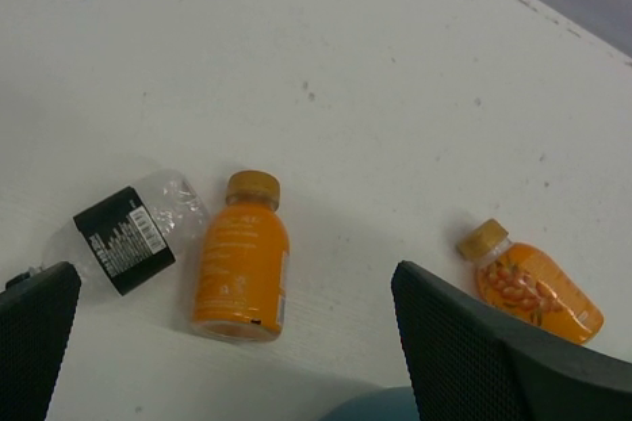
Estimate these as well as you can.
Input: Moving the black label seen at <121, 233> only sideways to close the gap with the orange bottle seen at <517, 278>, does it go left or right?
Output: right
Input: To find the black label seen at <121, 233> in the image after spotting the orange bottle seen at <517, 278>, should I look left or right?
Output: left
